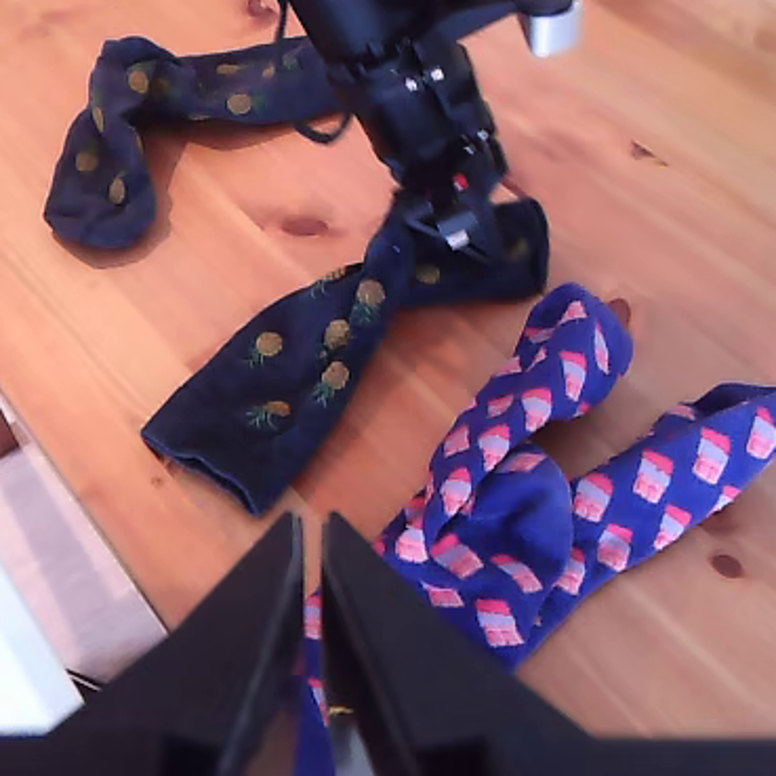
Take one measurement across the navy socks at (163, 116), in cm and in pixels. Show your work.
True size ≈ 18.7 cm
Endpoints: (52, 186), (289, 38)
Apparent size = √((289 − 52)² + (186 − 38)²) = 279 px
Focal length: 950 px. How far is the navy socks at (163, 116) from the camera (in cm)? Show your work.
Depth = focal length × true size ÷ apparent size = 950 × 18.7 ÷ 279 = 63.7 cm
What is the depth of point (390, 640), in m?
0.093
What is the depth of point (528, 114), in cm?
63.3
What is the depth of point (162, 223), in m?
0.582
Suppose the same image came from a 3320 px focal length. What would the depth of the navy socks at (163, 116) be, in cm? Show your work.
Depth = focal length × true size ÷ apparent size = 3320 × 18.7 ÷ 279 = 222.5 cm
